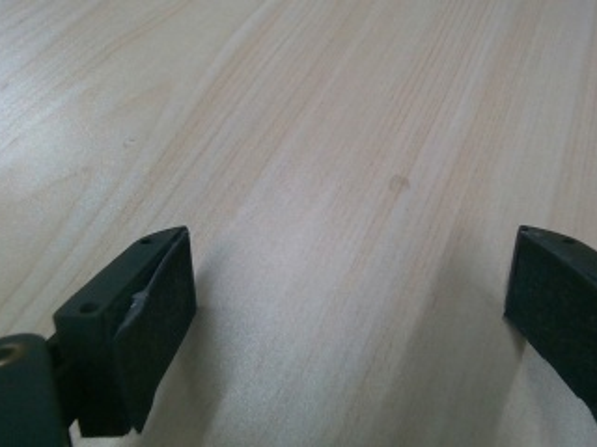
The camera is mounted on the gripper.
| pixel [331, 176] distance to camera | 12.2 centimeters |
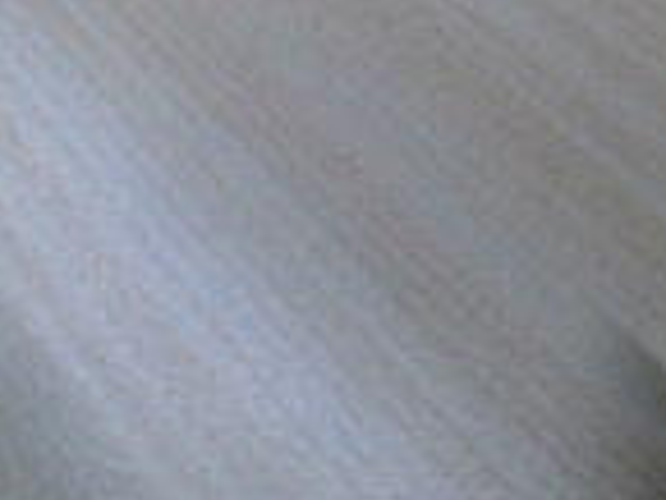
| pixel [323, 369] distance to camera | 10.7 centimeters |
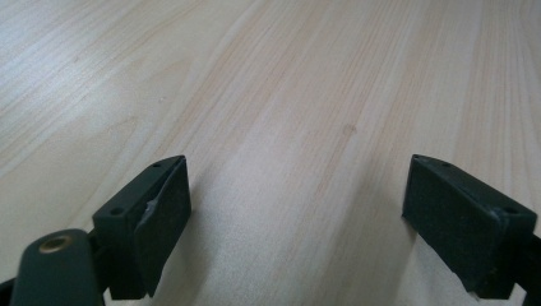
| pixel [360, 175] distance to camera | 11.0 centimeters |
